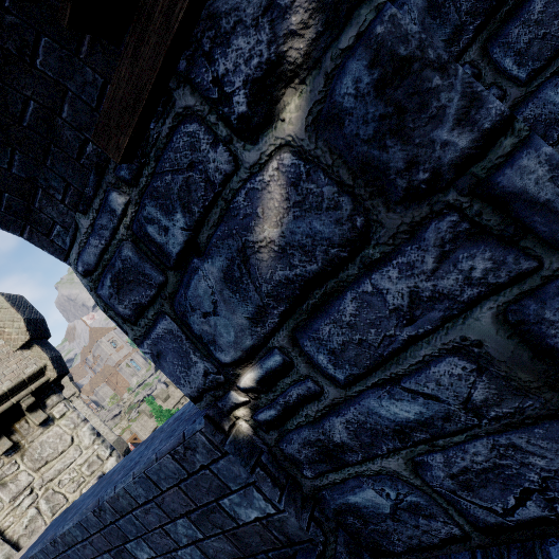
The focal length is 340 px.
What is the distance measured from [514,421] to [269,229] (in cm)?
136

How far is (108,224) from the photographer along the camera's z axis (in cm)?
198

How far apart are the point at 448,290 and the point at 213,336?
4.19 feet

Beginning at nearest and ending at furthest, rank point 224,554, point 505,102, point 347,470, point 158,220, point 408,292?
point 408,292 < point 158,220 < point 347,470 < point 505,102 < point 224,554

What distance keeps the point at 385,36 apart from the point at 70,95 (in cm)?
152

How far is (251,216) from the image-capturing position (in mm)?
1603

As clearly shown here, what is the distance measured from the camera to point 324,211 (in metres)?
1.46

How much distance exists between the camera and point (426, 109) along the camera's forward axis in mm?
1185

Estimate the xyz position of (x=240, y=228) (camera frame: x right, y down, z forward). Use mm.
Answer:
(-194, -258, 1652)

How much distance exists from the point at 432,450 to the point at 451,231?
114cm

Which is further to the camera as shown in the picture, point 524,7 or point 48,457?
point 48,457

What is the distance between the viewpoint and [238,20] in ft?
4.13

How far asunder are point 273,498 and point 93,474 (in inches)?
409

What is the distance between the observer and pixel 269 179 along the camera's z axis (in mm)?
1492

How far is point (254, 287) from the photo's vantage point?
69.7 inches

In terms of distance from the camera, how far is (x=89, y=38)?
1461mm

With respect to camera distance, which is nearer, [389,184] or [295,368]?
[389,184]

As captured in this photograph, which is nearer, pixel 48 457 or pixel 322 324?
pixel 322 324

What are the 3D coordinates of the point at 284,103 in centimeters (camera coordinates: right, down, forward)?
(2, -72, 133)

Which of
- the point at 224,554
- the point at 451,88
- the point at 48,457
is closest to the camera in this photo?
the point at 451,88

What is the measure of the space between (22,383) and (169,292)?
1065 cm

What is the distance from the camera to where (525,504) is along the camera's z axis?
1.72 metres

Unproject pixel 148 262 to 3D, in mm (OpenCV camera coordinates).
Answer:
(-784, -109, 1980)
